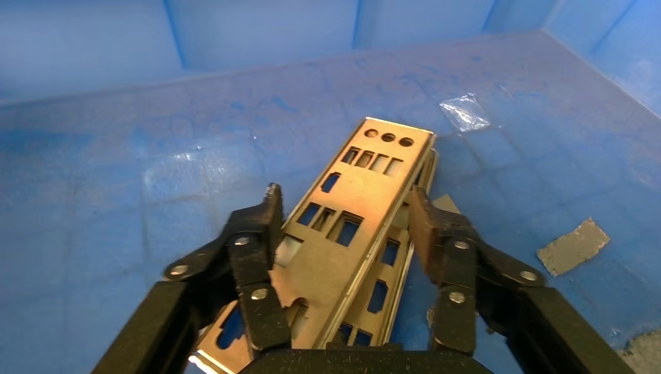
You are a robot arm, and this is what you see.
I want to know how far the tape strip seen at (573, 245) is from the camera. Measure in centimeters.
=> 18.5cm
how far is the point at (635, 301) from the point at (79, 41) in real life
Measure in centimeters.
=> 33.1cm
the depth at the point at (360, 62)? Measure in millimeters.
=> 260mm
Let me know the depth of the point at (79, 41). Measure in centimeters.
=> 19.3cm
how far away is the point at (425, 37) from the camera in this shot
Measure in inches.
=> 11.0in
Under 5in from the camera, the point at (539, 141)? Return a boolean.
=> false
